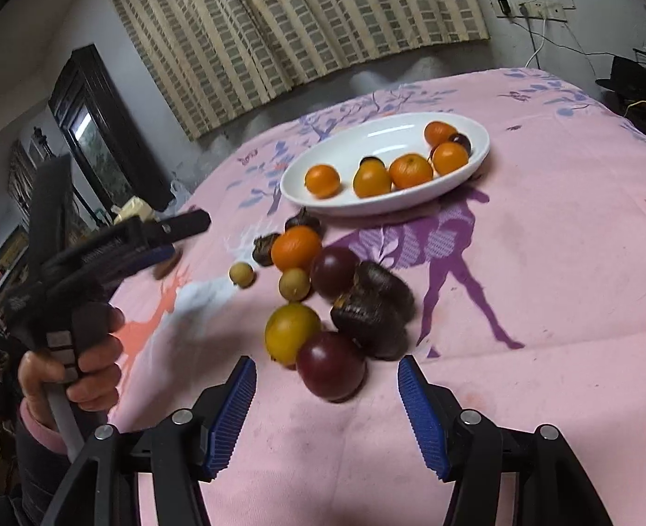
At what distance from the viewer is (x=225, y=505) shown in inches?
4.69

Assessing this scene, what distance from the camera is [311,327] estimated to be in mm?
175

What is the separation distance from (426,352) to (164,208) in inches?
70.47

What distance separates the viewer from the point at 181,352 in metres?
0.249

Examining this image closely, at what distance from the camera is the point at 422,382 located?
3.55 inches

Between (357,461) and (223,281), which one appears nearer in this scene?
(357,461)

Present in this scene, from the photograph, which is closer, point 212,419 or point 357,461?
point 212,419

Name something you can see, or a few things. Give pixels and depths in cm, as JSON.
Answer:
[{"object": "dark red plum", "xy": [331, 365], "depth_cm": 14.1}, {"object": "yellow fruit", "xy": [292, 332], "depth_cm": 17.1}]

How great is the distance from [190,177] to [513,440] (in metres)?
1.544

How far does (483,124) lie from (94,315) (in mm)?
492

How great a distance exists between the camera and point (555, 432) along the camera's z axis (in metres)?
0.052

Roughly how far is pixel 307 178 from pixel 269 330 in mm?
194

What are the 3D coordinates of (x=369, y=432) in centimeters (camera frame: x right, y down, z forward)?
(2.4, 8.7, 12.9)

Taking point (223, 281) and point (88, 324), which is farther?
point (223, 281)

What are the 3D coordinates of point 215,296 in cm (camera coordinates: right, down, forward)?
(-11.7, 3.4, 29.4)

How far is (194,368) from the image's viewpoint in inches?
8.83

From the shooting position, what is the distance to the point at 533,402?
99mm

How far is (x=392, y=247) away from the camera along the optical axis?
0.231 m
